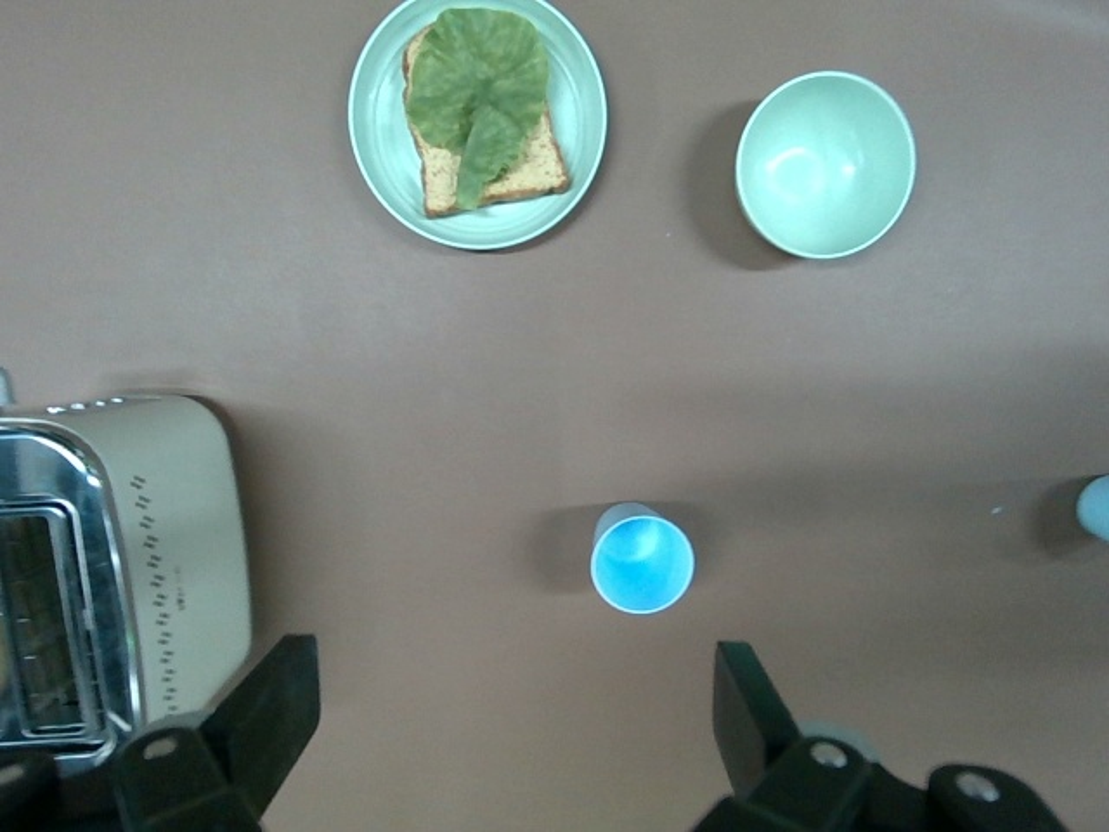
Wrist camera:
<question>If the arm must approach the toaster from the side without crossing over the blue cup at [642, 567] in the image, should it come from the right or left?</question>
<answer>left</answer>
<question>Which half of the photo should I crop off to keep the toaster, right or left?</question>
<answer>right</answer>
